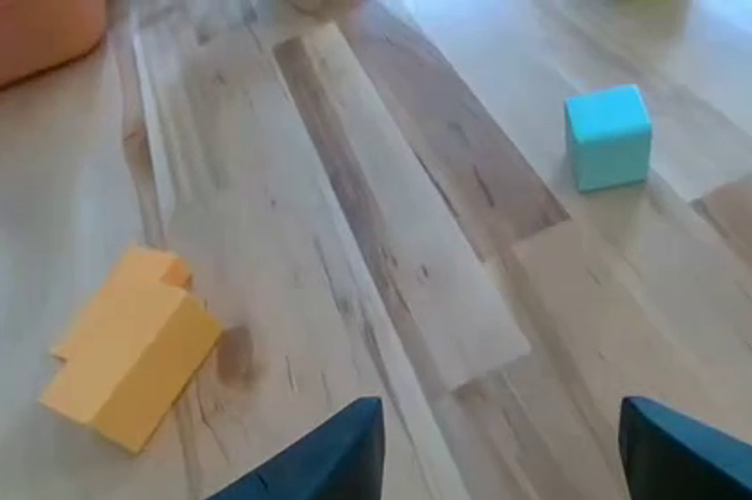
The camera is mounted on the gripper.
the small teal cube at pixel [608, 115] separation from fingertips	0.167 m.
